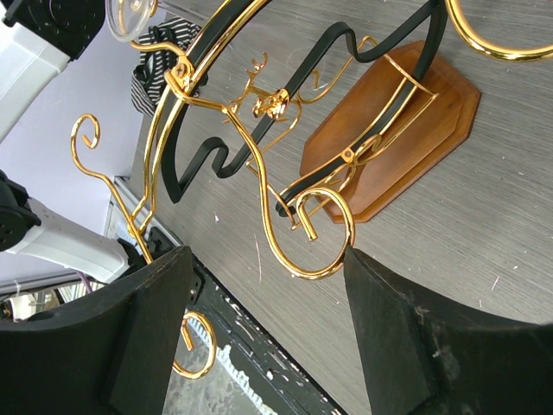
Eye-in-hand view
What distance separates the spot at 13,28 from the camera in mm?
280 millimeters

What is the distance between the camera and the spot at 486,76 in mm?
335 millimeters

What is the Euclidean distance between the spot at 131,73 and the spot at 543,245 in mm?
793 millimeters

Which one is more in the foreground, the spot at 543,245 or the spot at 206,291?
the spot at 543,245

Guess how far the spot at 131,73 is from the lens. In mm, please.
751 millimeters

Can you tell if the spot at 292,293 is more than 230 millimeters away from the camera?
yes

the camera and the spot at 93,237 less than 400 millimeters apart?
no

Find the real distance, not the image one, between the spot at 93,237 and the spot at 206,291. In mm, please.
228 millimeters

